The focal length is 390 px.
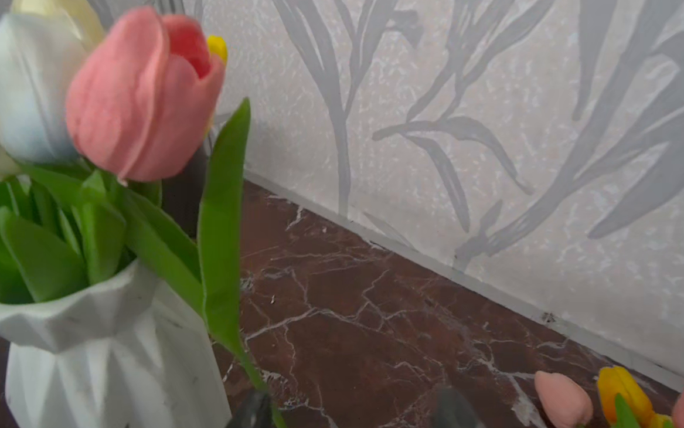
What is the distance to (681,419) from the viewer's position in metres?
0.29

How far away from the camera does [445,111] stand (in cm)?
45.7

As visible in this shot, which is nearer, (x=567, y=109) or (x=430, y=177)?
(x=567, y=109)

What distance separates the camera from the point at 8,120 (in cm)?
11.3

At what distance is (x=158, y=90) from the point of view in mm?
98

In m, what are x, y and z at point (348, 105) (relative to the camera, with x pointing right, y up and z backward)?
(0.009, 0.145, -0.553)

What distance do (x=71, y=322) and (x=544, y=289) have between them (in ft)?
1.51

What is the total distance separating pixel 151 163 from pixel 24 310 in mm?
74

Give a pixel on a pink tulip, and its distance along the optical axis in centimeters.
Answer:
[144,95], 9.8 centimeters

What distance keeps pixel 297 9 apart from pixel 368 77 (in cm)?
14.6

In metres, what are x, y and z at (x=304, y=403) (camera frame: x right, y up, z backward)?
(-0.034, -0.160, -0.375)

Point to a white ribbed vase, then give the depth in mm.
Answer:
(105, 375), 157 mm

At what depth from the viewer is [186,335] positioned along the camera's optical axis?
0.19 m

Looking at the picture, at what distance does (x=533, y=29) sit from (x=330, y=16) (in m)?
0.26

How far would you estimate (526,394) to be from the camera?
370 mm

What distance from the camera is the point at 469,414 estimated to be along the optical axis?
8.3 cm

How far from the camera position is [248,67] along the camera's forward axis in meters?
0.67

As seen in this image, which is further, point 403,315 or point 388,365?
point 403,315
